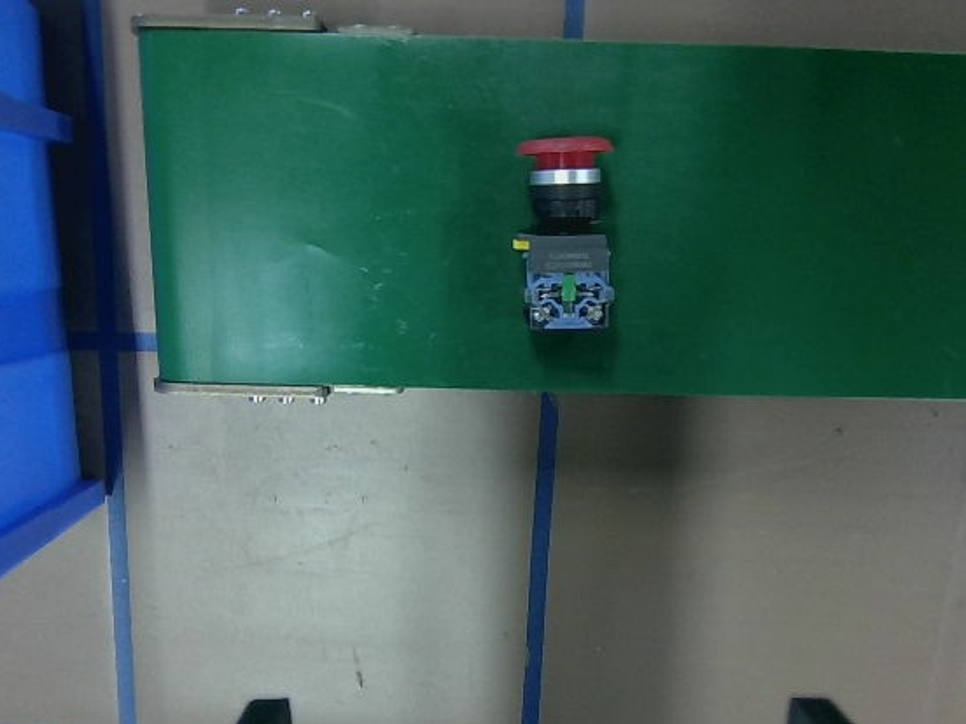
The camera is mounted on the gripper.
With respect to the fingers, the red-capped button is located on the right.
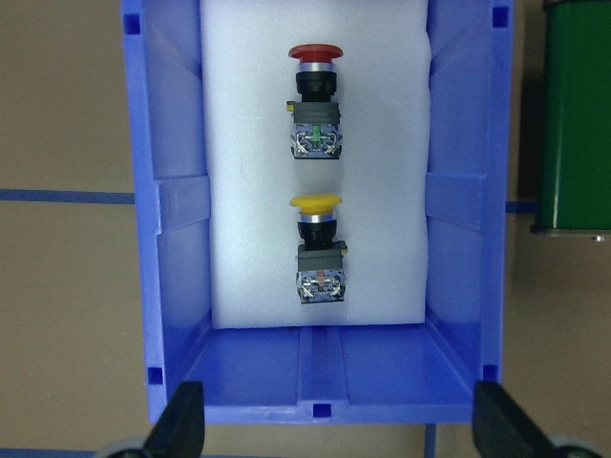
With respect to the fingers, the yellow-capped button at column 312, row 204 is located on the left.
